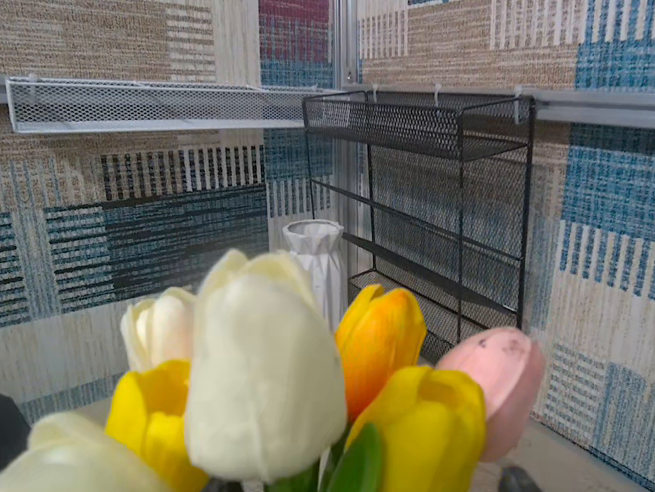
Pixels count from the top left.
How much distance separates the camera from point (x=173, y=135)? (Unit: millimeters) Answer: ~709 mm
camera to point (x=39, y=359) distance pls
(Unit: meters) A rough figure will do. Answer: ~0.69 m
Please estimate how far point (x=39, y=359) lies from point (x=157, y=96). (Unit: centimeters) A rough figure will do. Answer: ~38 cm
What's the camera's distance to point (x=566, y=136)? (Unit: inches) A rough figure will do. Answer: ~20 in
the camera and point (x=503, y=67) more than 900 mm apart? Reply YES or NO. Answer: NO
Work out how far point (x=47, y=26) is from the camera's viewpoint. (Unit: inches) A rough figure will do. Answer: ~24 in
